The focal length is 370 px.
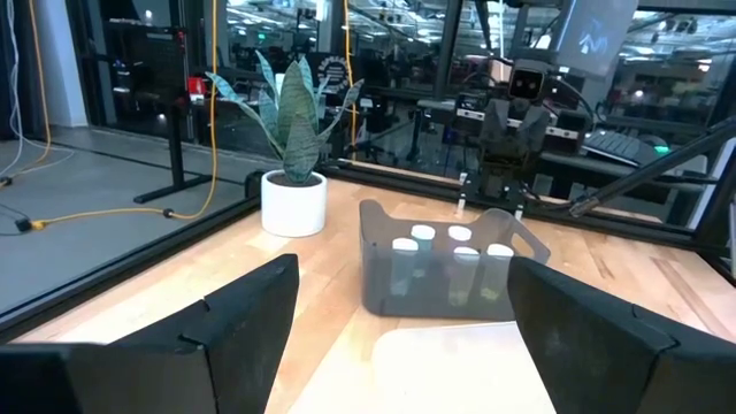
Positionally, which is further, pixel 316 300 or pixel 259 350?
pixel 316 300

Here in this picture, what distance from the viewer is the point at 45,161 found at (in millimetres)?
3023

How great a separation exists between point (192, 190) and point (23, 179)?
114.7cm

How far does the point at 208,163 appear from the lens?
3.309m

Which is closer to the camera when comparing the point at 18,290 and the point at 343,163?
the point at 343,163

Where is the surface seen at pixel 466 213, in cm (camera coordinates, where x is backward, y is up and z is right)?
(-71.3, -0.5, 18.2)

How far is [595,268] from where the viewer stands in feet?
1.770

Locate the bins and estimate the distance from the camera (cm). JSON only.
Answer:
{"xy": [403, 270], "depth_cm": 36.9}

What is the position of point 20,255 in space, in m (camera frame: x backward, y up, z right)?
(-1.751, -0.215, -1.670)

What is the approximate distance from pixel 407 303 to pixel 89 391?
362 millimetres

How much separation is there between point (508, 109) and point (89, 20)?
4179 mm

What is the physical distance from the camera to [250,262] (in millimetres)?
464

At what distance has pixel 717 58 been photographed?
95.77 inches

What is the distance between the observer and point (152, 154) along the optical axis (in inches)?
136.47

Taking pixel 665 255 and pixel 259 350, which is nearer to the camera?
pixel 259 350

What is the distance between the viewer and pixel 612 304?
0.074 meters

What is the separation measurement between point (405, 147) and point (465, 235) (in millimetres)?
2542

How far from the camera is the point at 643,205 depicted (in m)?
0.901
